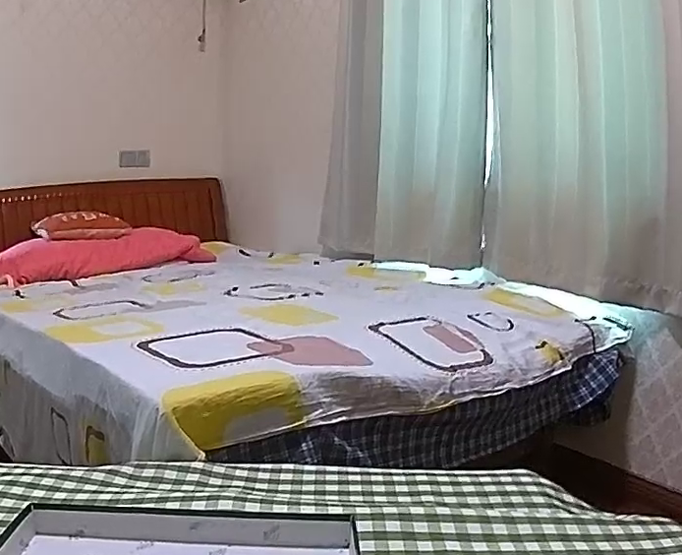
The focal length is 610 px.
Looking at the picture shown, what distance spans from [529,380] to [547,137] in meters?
0.865

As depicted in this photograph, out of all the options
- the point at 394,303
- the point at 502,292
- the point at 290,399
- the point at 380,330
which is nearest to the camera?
the point at 290,399

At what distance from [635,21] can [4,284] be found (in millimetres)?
2315

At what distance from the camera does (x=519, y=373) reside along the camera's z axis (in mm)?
1320

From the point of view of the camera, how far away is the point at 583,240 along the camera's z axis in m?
1.725

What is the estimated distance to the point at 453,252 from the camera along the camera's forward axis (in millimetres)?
2090

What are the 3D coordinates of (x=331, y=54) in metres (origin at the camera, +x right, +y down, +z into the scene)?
(-0.024, -1.027, 2.614)

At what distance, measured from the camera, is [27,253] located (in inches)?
86.84

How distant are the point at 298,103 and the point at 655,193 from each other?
1722mm

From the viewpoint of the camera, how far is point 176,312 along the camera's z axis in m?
1.326

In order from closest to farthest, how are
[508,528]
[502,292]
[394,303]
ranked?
[508,528] → [394,303] → [502,292]

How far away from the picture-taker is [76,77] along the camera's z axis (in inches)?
105.53

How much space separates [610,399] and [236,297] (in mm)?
1180

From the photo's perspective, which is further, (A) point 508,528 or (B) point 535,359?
(B) point 535,359

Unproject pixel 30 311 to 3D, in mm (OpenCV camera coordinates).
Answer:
(-805, 50, 1438)

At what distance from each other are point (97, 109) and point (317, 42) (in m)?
1.103

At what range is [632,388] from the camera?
1.703m

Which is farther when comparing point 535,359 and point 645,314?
point 645,314

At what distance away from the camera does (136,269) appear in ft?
7.696

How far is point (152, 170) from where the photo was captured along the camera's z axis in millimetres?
3017

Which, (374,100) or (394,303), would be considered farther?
(374,100)

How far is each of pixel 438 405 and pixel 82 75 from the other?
8.211 feet

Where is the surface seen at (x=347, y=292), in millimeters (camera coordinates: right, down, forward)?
(18, 44, 1737)
